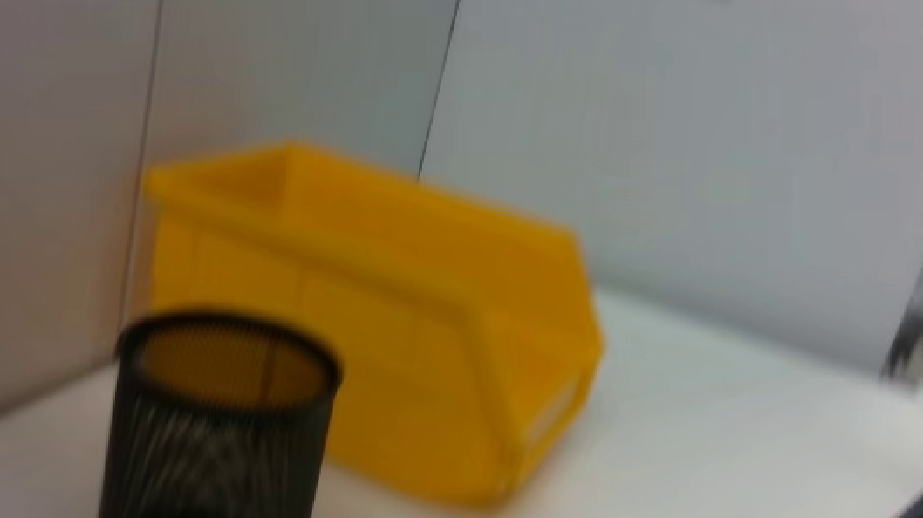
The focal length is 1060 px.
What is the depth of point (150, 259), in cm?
59.9
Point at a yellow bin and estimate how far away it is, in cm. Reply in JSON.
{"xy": [451, 300], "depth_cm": 46.4}
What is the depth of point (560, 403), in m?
0.542
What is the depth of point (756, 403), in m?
0.710
